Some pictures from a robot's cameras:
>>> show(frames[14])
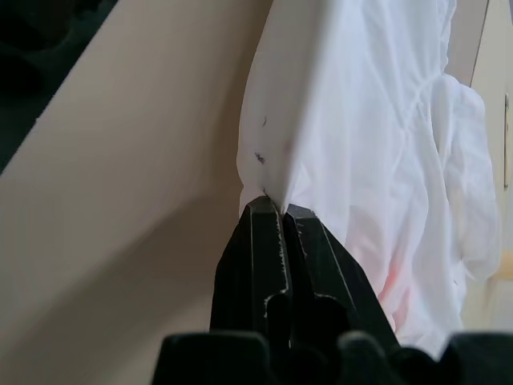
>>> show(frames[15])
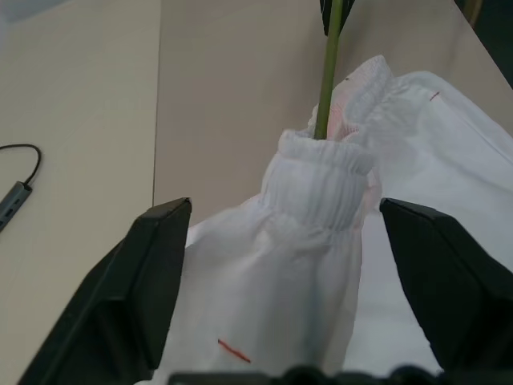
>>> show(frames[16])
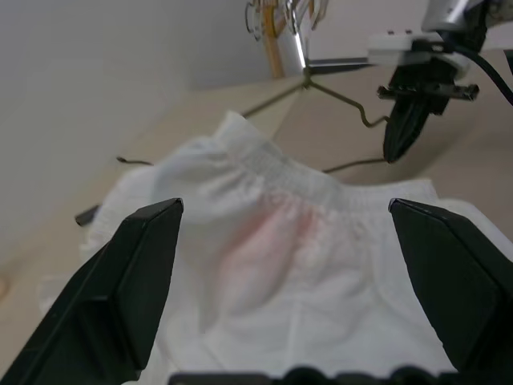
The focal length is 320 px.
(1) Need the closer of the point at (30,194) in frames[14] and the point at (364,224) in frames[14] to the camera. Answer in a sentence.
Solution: Comparing how far the point at (30,194) in frames[14] and the point at (364,224) in frames[14] are from the camera, the nearer is the point at (30,194) in frames[14].
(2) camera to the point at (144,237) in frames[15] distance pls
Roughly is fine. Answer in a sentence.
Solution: From where the picture was taken, the point at (144,237) in frames[15] is about 0.07 m away.
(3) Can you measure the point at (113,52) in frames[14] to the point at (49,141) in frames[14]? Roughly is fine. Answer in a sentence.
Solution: The distance of the point at (113,52) in frames[14] from the point at (49,141) in frames[14] is about 0.03 m.
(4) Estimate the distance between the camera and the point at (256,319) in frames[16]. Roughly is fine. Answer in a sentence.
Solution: The camera depth at the point at (256,319) in frames[16] is 0.30 m.
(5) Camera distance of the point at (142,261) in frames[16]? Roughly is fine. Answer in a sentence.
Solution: The camera depth at the point at (142,261) in frames[16] is 0.07 m.
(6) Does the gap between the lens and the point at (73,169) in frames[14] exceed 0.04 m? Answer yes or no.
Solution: yes
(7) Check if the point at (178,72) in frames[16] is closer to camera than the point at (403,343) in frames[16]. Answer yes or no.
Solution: no
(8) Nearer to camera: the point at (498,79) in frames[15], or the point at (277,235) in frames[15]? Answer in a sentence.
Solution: In the depth comparison of the point at (498,79) in frames[15] and the point at (277,235) in frames[15], the closer one is the point at (277,235) in frames[15].
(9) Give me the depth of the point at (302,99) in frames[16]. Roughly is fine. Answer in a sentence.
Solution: Relative to the camera, the point at (302,99) in frames[16] sits at a depth of 0.73 m.
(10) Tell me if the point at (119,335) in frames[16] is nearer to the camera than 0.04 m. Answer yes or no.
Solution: no
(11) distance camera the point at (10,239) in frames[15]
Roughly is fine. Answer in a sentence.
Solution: The point at (10,239) in frames[15] sits 0.40 m from the camera.
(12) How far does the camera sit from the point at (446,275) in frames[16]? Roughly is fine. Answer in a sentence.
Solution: The range from the camera to the point at (446,275) in frames[16] is 0.08 m.
